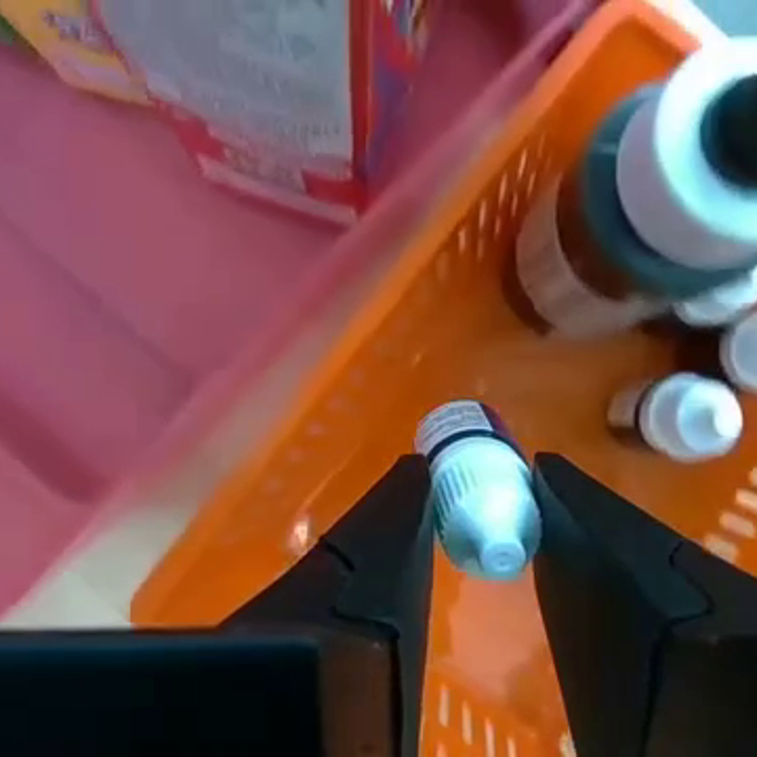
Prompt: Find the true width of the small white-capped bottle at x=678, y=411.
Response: Roughly 1.8 centimetres.

